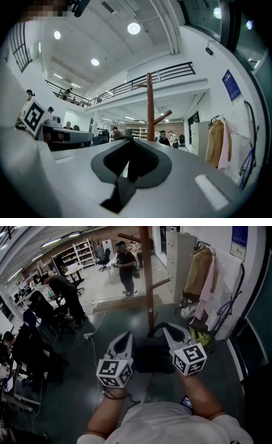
**Check which of pixel x=156, y=104 and pixel x=120, y=77 is farther from the camera.
(a) pixel x=156, y=104
(b) pixel x=120, y=77**
b

**Distance of pixel x=101, y=74 from the lens?
(a) 8.36 meters
(b) 15.29 meters
(c) 4.58 meters**
c

**I want to know how far pixel x=168, y=81 is from the camera.
(a) 3.06 meters
(b) 1.73 meters
(c) 5.41 meters
(d) 9.55 meters**
b

**Please compare pixel x=105, y=60 and pixel x=195, y=127 and say which is nearer to the camera.
(a) pixel x=105, y=60
(b) pixel x=195, y=127**
b

**In this picture, how far from the camera is pixel x=101, y=137?
(a) 4.18 meters
(b) 2.00 meters**
b

**In three-dimensional space, how far apart are pixel x=156, y=104 and pixel x=195, y=127?
(a) 0.56 meters
(b) 1.01 meters
(c) 0.31 meters
(d) 1.84 meters**
d

